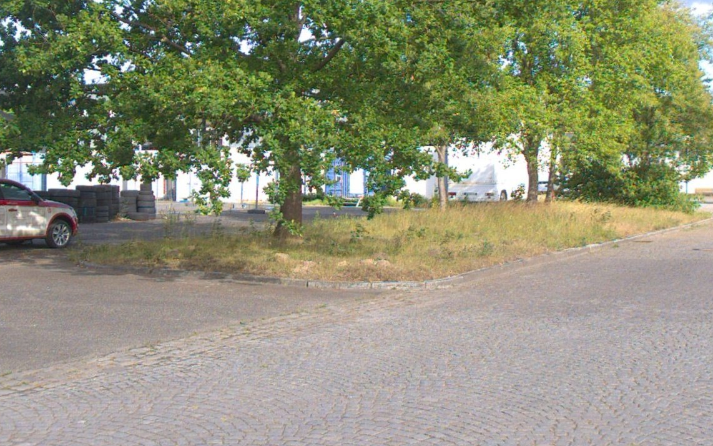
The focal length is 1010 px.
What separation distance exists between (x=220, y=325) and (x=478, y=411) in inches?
180

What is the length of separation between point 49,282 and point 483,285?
21.9 feet

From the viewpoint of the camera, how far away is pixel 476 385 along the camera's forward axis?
7.83 metres

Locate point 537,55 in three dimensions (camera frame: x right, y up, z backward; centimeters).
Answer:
(565, 501, -3183)

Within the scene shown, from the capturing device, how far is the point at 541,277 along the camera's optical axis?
56.4 feet

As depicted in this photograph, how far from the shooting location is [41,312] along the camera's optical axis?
37.4 ft

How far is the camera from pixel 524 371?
8.38 m

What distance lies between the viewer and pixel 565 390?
7467mm

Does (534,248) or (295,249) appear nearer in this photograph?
(295,249)

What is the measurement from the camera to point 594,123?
31.0 m

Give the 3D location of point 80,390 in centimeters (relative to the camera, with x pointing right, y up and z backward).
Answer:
(-204, -118, -740)

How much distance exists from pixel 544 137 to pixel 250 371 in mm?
23439

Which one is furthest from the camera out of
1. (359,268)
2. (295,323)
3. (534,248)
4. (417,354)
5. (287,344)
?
(534,248)

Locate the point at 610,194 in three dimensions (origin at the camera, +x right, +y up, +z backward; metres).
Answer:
(10.19, 1.09, -41.21)

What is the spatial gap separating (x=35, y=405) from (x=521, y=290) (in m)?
9.19

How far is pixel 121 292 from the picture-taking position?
13.4 meters

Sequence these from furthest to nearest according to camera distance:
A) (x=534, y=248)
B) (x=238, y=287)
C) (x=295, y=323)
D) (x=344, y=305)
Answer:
1. (x=534, y=248)
2. (x=238, y=287)
3. (x=344, y=305)
4. (x=295, y=323)

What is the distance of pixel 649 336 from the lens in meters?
10.3

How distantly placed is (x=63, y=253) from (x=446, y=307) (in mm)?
9650

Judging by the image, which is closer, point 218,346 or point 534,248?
point 218,346

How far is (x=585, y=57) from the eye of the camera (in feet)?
102

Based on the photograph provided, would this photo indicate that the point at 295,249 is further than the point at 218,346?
Yes

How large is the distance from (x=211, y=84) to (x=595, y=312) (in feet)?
18.5
